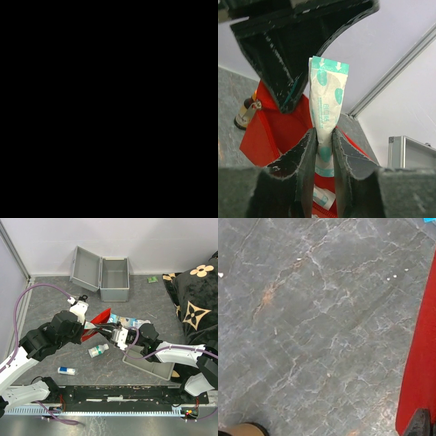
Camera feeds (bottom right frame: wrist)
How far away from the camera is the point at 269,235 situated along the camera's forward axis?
44.0 centimetres

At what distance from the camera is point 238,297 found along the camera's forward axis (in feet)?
1.45

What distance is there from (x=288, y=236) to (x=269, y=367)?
0.14 m

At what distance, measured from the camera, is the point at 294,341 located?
16.42 inches

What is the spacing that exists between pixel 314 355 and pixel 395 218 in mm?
165

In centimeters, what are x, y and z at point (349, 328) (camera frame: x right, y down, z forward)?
(2.4, 0.2, 40.1)

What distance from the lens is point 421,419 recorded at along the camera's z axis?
0.12 meters

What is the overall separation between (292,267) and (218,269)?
79 millimetres

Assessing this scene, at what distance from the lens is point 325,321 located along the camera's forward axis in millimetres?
410

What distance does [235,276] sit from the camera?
44.6 centimetres

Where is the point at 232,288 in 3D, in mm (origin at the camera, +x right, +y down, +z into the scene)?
(-94, -39, 445)

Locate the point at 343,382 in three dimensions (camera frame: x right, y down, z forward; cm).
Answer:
(1.7, 5.7, 39.5)

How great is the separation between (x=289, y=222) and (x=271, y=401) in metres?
0.19

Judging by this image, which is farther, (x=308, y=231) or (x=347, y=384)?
(x=308, y=231)

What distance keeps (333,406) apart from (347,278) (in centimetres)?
13.2

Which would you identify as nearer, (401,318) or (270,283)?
(401,318)

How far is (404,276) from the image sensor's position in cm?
38.9

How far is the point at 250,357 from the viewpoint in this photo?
0.43 meters

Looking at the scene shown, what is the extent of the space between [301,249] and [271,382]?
5.59 inches

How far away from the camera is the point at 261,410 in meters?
0.42
